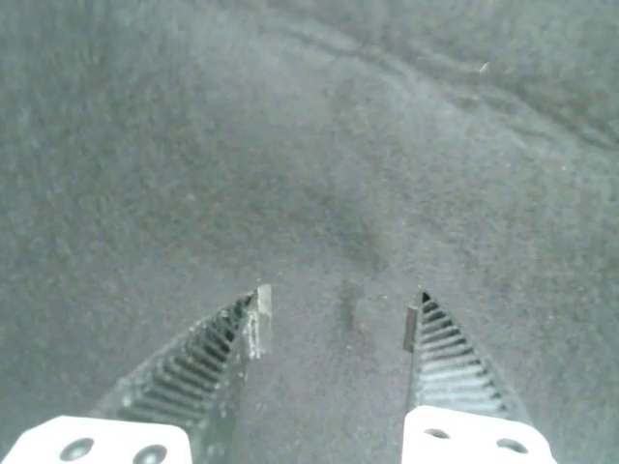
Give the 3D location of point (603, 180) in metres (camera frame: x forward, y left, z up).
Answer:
(0.145, -0.097, 0.017)

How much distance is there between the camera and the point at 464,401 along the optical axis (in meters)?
0.084

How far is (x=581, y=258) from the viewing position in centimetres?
14.6

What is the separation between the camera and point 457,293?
0.149 metres

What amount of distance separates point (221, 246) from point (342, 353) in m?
0.056

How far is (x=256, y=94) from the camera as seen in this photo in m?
0.151

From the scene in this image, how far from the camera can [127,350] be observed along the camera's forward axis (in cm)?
15.6

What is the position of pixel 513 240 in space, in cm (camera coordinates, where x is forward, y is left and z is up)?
(14.7, -6.8, -0.3)

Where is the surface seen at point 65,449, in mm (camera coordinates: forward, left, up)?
(70, 40, -35)

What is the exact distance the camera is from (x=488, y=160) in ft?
0.485

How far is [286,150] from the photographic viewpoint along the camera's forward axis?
15.2 centimetres

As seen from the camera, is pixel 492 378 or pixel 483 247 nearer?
pixel 492 378

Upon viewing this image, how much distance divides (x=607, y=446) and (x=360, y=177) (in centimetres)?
12.3

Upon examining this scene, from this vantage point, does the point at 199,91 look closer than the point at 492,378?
No

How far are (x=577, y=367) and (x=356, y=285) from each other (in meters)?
0.078

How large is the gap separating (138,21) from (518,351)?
0.172 m

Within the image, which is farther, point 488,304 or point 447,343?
point 488,304

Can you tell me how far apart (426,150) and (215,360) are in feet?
0.319

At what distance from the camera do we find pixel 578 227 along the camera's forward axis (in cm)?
14.5

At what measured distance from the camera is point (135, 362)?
0.511 feet
